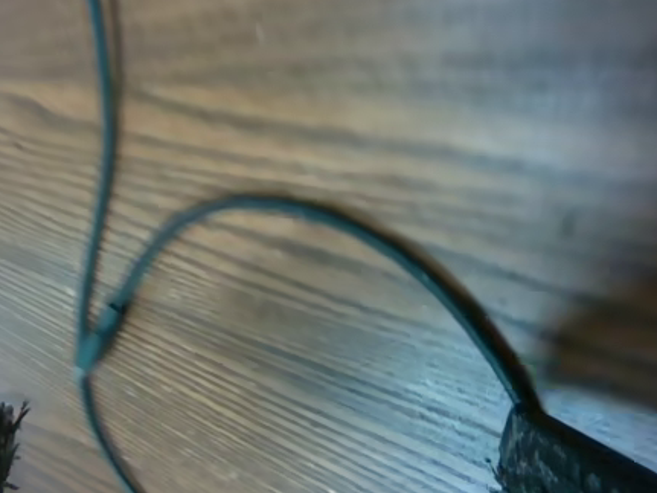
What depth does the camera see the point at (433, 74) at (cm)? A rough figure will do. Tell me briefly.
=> Approximately 10 cm.
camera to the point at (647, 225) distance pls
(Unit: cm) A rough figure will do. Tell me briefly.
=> About 9 cm.
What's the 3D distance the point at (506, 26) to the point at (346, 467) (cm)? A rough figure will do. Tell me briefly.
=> The distance is about 12 cm.
